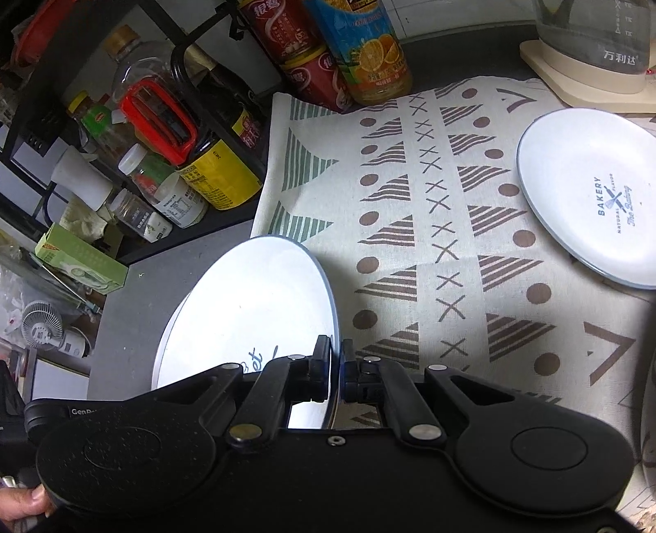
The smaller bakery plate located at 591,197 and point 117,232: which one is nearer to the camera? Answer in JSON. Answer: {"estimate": "smaller bakery plate located at 591,197"}
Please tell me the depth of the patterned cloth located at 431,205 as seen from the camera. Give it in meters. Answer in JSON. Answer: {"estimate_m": 0.229}
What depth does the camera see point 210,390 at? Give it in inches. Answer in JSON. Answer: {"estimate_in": 2.8}
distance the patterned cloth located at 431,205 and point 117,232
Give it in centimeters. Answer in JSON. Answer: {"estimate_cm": 50.8}
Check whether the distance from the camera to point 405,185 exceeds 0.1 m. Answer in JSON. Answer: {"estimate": true}
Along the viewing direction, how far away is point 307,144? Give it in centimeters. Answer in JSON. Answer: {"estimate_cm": 30.5}
